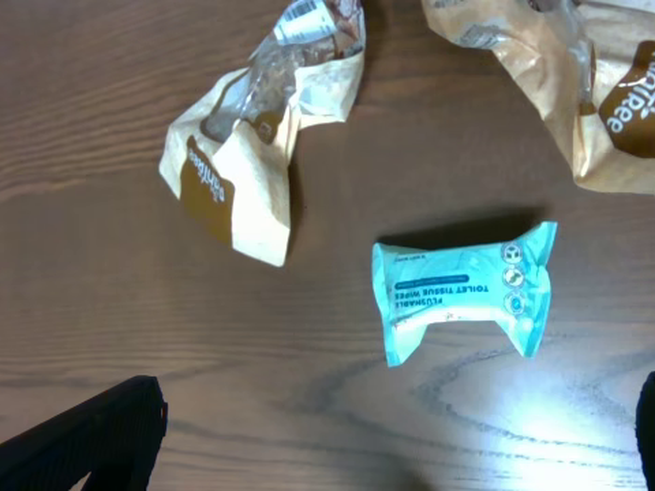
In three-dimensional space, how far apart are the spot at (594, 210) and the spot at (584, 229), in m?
I get 0.014 metres.
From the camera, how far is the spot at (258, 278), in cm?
37.5 centimetres.
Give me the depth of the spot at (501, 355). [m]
Estimated at 0.303 metres.
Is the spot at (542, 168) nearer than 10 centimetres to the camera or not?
no
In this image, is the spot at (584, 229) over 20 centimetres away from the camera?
yes
